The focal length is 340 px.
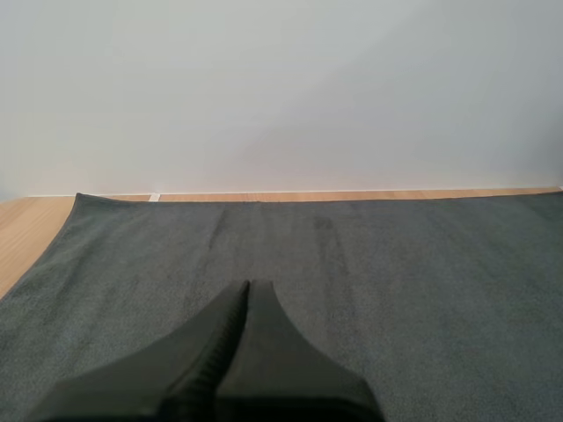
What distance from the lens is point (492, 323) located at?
11.36 inches

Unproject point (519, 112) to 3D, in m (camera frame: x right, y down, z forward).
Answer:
(0.312, -0.129, 0.455)

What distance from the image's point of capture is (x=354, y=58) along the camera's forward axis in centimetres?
41.0

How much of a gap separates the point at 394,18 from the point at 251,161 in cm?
24.6

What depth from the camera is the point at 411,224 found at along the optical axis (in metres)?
0.424

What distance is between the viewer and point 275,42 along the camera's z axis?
0.397 m

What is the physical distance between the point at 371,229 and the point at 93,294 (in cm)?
29.7

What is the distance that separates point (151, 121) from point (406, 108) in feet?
1.084

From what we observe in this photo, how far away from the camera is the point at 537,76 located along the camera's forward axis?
0.432m

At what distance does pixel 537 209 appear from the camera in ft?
1.504

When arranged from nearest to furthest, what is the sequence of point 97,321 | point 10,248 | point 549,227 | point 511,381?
point 511,381 < point 97,321 < point 10,248 < point 549,227

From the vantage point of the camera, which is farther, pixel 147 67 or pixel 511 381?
pixel 147 67

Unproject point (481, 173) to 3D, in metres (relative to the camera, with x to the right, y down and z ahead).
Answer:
(0.285, -0.052, 0.499)

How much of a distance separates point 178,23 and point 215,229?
23.7 centimetres

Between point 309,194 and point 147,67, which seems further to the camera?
point 309,194

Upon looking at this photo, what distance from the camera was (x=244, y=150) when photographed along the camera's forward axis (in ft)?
1.522

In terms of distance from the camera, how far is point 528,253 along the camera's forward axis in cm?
37.5

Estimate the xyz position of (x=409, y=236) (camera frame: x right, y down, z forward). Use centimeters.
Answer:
(14.3, 3.3, 40.1)

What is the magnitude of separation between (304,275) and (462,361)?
14.6cm

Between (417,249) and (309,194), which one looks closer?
(417,249)

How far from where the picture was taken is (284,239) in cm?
38.4

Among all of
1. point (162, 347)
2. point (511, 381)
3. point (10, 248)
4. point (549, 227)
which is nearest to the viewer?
point (162, 347)
